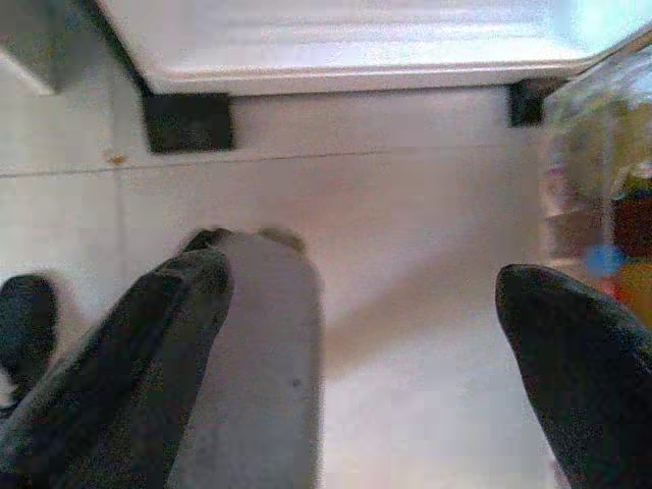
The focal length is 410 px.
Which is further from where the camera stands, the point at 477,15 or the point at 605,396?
the point at 477,15

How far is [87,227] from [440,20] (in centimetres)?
53.7

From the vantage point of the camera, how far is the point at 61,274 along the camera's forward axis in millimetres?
541

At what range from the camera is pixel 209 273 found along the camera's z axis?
8.6cm

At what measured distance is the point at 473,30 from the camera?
552mm

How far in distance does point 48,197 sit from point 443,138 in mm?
558

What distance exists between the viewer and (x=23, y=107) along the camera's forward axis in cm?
52.9

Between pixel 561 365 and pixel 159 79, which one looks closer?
pixel 561 365

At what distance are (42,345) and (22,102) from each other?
0.31 meters

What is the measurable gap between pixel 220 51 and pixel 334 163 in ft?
0.68

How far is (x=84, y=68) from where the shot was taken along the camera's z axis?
1.766 feet

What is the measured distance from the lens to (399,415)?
622mm

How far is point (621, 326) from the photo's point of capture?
6.6 centimetres

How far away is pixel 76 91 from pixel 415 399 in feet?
2.11

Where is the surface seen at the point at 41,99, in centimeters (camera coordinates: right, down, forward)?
(-36.8, -18.2, 53.2)

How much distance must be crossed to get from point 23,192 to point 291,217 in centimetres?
34.9

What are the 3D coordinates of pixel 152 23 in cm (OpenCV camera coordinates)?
(-19.1, -23.7, 45.1)

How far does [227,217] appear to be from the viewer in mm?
571

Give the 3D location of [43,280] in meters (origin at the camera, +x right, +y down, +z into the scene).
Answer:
(-0.370, 0.053, 0.538)

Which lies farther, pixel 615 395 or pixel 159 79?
pixel 159 79

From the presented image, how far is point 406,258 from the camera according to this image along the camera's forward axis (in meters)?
0.62
